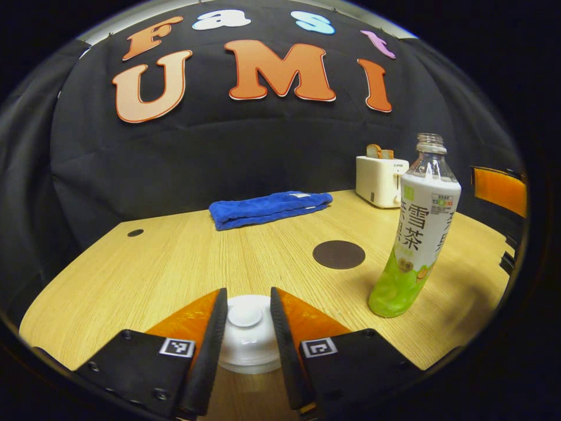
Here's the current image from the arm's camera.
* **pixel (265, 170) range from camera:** 0.611 meters.
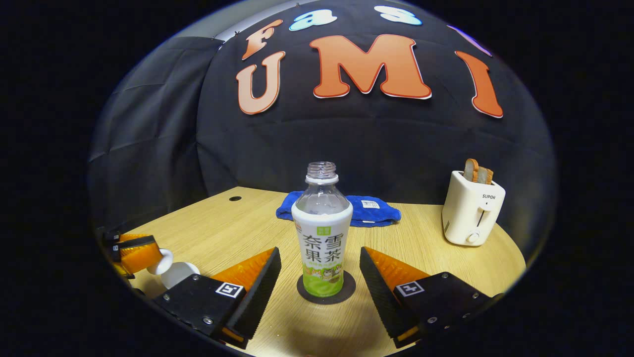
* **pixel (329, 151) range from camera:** 0.494 meters.
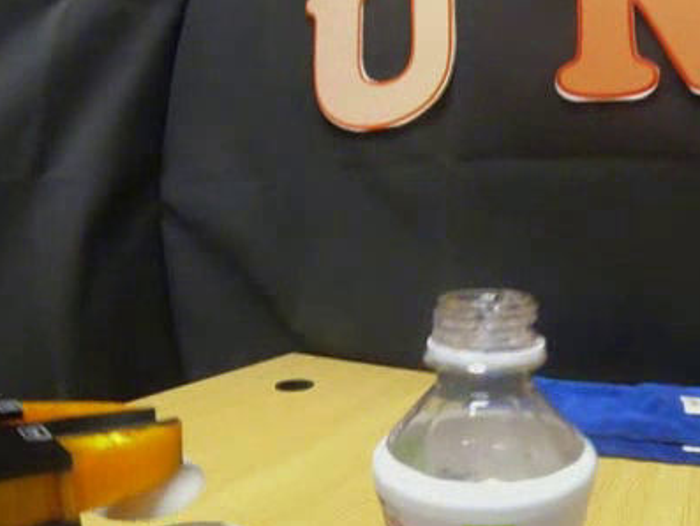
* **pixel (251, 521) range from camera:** 0.396 meters.
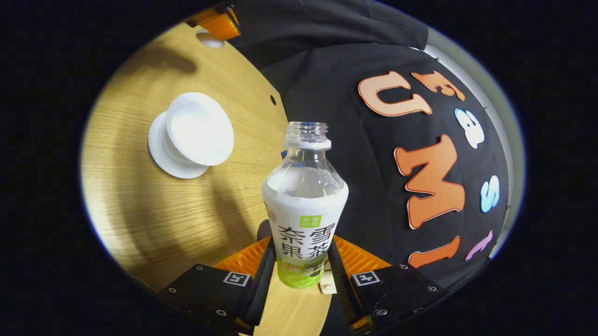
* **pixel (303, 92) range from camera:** 0.667 meters.
